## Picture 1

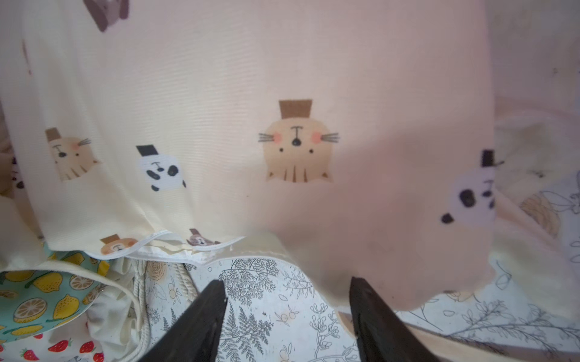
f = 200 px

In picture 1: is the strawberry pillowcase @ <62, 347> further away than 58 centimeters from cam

Nope

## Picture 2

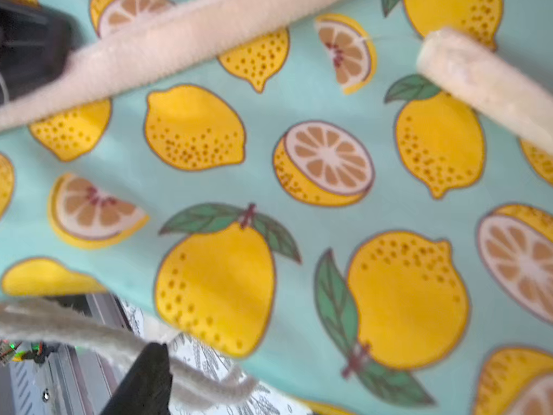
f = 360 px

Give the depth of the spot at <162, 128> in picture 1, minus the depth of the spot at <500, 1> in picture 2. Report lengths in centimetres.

2.2 centimeters

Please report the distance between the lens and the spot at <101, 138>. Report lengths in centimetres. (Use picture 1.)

13.6 centimeters

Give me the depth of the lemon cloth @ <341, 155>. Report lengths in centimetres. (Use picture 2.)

8.4 centimeters

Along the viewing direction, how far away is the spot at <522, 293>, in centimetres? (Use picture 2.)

7.4 centimeters

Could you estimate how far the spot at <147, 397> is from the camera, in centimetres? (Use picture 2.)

7.8 centimeters

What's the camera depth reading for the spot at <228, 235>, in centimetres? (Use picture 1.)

13.1 centimeters

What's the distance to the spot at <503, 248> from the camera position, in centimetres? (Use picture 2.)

7.7 centimeters

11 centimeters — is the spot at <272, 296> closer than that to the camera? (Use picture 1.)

Nope

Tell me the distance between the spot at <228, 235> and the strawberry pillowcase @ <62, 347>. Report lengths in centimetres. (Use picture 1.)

31.3 centimeters

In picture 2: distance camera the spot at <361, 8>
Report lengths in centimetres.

9.1 centimeters

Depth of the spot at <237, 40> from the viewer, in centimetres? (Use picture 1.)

8.3 centimeters

